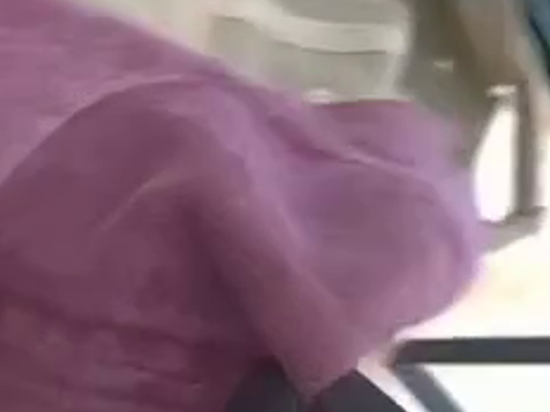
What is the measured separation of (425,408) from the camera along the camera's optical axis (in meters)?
0.39

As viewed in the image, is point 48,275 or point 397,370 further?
point 397,370

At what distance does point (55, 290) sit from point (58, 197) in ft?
0.05

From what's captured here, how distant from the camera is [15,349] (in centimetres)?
11.1

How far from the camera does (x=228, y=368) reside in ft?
0.34

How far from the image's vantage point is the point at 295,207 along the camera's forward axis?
0.380 ft

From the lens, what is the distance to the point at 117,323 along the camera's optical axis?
108 millimetres

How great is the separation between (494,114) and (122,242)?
1.116 ft

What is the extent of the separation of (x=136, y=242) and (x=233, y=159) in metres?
0.02

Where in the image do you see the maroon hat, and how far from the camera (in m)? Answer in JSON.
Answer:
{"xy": [283, 339], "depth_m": 0.099}

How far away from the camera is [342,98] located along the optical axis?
36.3 centimetres

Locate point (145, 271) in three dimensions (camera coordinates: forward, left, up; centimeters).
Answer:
(10.8, 1.9, -0.9)

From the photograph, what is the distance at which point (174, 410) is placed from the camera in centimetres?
10.5

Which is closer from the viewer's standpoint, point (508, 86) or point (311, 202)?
point (311, 202)

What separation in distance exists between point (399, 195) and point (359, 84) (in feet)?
0.83

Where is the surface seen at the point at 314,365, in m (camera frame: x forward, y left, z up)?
(0.097, -0.005, -0.020)

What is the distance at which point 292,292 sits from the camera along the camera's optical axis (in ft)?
0.33

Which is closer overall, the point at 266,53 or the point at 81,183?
the point at 81,183
